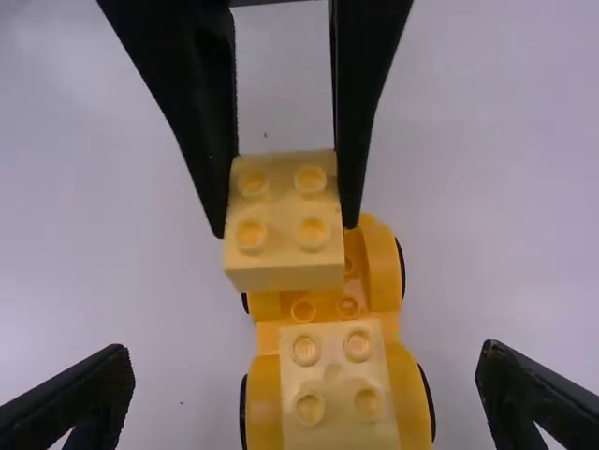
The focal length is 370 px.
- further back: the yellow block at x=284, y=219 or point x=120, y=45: Point x=120, y=45.
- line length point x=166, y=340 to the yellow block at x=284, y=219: 89 millimeters.
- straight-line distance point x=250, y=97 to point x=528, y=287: 172 millimeters.
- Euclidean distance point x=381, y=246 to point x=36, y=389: 100 millimeters.
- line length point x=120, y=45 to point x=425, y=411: 271 millimeters.
